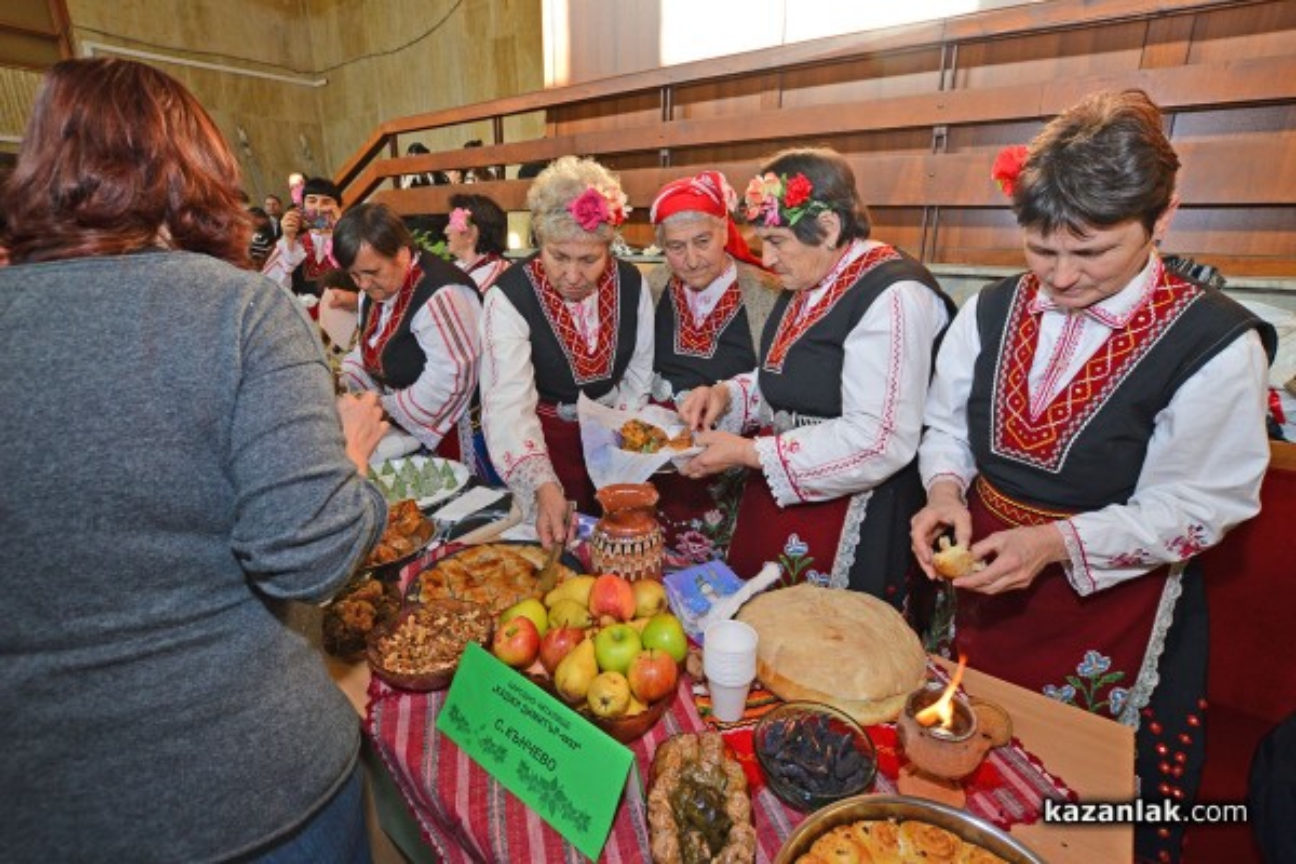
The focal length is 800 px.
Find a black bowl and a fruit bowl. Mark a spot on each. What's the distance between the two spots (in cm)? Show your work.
Black bowl: at (813, 754), depth ≈ 104.9 cm
Fruit bowl: at (614, 724), depth ≈ 110.2 cm
Gap in the image plane ≈ 26.2 cm
Depth gap = 110.2 - 104.9 = 5.3 cm
Total distance = sqrt(gap in the image plane^2 + depth gap^2) = sqrt(26.2^2 + 5.3^2) = 26.7 cm
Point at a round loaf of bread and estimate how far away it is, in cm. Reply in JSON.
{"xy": [837, 651], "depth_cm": 120.0}
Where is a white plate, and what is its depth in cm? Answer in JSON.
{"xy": [420, 478], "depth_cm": 199.1}
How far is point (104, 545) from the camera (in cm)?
85.8
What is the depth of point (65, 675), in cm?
87.5
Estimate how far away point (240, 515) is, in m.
0.911
